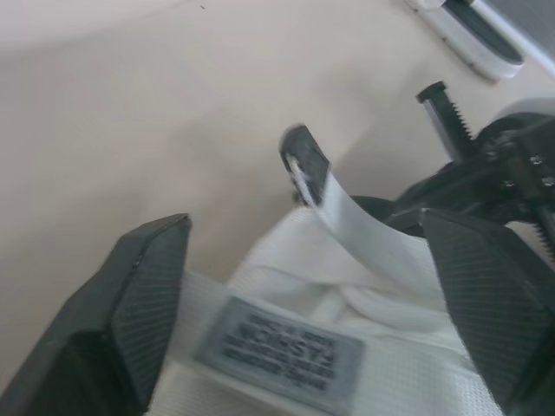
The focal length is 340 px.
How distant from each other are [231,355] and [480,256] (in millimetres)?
59

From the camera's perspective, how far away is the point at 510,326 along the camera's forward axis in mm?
64

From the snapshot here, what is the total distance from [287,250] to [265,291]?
0.055ft

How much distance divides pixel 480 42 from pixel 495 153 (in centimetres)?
30.5

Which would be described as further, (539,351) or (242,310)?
(242,310)

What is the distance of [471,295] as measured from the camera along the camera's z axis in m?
0.075

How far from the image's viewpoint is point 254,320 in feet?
0.268

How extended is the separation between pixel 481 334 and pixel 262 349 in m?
0.048

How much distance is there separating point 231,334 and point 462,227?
0.198ft

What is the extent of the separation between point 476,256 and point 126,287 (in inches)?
2.84

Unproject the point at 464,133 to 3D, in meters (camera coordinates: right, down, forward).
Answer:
(0.094, -0.037, 0.172)

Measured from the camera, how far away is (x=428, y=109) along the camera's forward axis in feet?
0.583

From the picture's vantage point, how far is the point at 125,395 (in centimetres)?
6.1

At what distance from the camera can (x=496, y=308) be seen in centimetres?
6.7

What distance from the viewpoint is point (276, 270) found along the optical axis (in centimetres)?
11.5

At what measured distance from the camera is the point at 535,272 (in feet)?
0.206

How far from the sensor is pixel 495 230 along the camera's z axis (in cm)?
7.6

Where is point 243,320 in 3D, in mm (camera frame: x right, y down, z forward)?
(-9, 27, 81)

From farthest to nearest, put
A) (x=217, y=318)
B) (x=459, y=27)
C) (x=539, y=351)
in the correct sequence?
(x=459, y=27)
(x=217, y=318)
(x=539, y=351)

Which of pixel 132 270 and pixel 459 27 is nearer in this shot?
pixel 132 270

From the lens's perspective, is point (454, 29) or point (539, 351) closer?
point (539, 351)

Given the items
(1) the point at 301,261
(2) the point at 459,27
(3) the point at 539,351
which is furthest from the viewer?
(2) the point at 459,27

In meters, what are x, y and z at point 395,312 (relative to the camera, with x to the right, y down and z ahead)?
(0.041, 0.037, 0.119)
